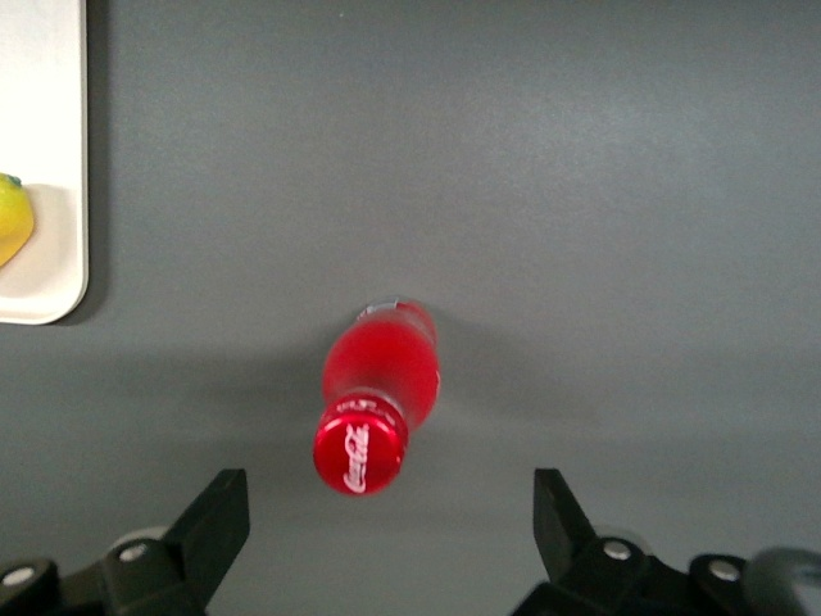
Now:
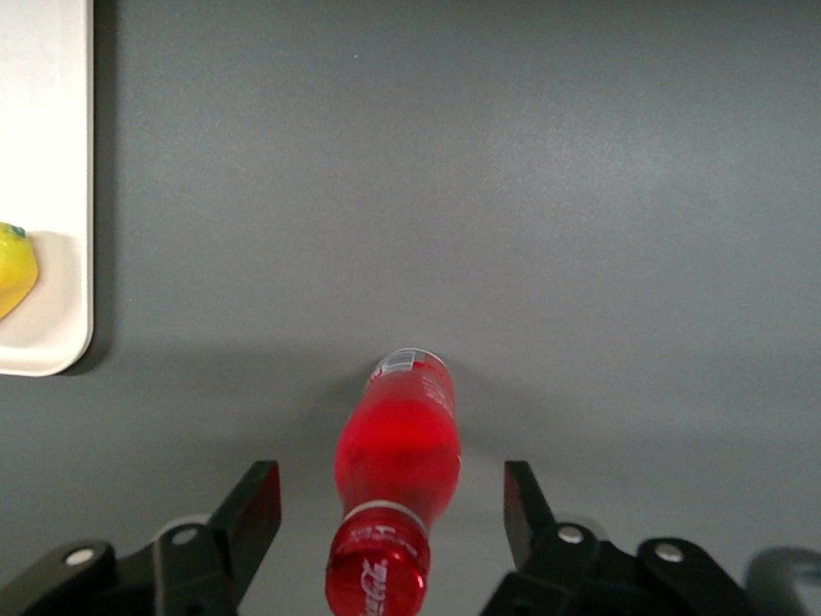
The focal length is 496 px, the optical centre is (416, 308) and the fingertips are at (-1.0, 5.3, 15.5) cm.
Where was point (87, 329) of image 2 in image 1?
[83, 279]
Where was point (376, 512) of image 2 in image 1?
[359, 393]
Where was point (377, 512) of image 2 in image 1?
[360, 393]
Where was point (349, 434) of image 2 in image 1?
[336, 351]
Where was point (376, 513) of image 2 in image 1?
[359, 394]
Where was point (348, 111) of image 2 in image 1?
[334, 68]
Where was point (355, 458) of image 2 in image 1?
[341, 364]
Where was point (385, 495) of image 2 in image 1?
[367, 384]
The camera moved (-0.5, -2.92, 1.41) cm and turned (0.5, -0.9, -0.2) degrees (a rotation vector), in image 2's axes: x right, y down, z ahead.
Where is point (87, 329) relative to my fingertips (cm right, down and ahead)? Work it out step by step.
Match in image 1: (83, 279)
Lens distortion: small
With the camera's turn undone = (83, 279) rotated by (-0.5, 0.9, 0.2) degrees = (94, 282)
Shift in y = 282 - 329 = -47 px
Pixels from centre = 282 - 308 = -26 px
Depth = (focal length * move down - pixels from centre * move ahead) / shift = (496 * (-2.92) - (-26) * 1.41) / (-47) = (-1448.32 - (-36.66)) / (-47) = -1411.66 / (-47) = 30.0 cm
Right of the camera ≈ -20.1 cm
Down from the camera ≈ 1.3 cm
Offset = (right, down, depth) - fingertips = (-20.1, 1.3, 30.0) - (-1.0, 5.3, 15.5) = (-19.1, -4.0, 14.5) cm
Would closing now pinch that exact spot? no
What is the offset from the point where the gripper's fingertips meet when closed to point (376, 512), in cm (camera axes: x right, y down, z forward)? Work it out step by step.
Match in image 1: (359, 393)
Lens distortion: small
With the camera's turn undone = (359, 393) rotated by (-0.5, 0.9, 0.2) degrees = (366, 397)
Shift in y = 397 - 512 = -115 px
Pixels from centre = 397 - 308 = 89 px
Depth = (focal length * move down - pixels from centre * move ahead) / shift = (496 * (-2.92) - 89 * 1.41) / (-115) = (-1448.32 - 125.49) / (-115) = -1573.81 / (-115) = 13.7 cm
Right of the camera = (x - centre x) * depth / focal length = (376 - 416) * 13.7 / 496 = -1.1 cm
Down from the camera = (y - centre y) * depth / focal length = (512 - 308) * 13.7 / 496 = 5.6 cm
Offset = (right, down, depth) - fingertips = (-1.1, 5.6, 13.7) - (-1.0, 5.3, 15.5) = (-0.1, 0.3, -1.8) cm
Would closing now pinch that exact spot? yes
